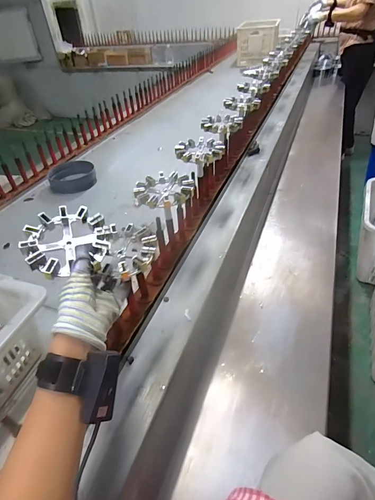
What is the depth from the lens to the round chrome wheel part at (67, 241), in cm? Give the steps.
Opposite edges: (17, 244), (110, 244)
Actual size across the line of sight ≈ 13.7 cm
Size in the image = 110 − 17 = 93 px
Focal length ≈ 310 px
Depth = focal length × actual size ÷ size in the image = 310 × 13.7 ÷ 93 = 45.7 cm
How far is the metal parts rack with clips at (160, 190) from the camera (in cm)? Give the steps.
Opposite edges: (133, 194), (196, 186)
Actual size across the line of sight ≈ 13.5 cm
Size in the image = √((196 − 133)² + (194 − 186)²) = 64 px
Depth = focal length × actual size ÷ size in the image = 310 × 13.5 ÷ 64 = 65.4 cm
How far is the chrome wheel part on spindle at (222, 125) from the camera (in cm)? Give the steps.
Opposite edges: (200, 124), (242, 124)
Actual size across the line of sight ≈ 12.9 cm
Size in the image = 242 − 200 = 42 px
Depth = focal length × actual size ÷ size in the image = 310 × 12.9 ÷ 42 = 95.2 cm
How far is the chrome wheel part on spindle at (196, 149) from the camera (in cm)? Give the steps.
Opposite edges: (174, 149), (224, 152)
Actual size across the line of sight ≈ 13.1 cm
Size in the image = √((224 − 174)² + (152 − 149)²) = 50 px
Depth = focal length × actual size ÷ size in the image = 310 × 13.1 ÷ 50 = 81.2 cm
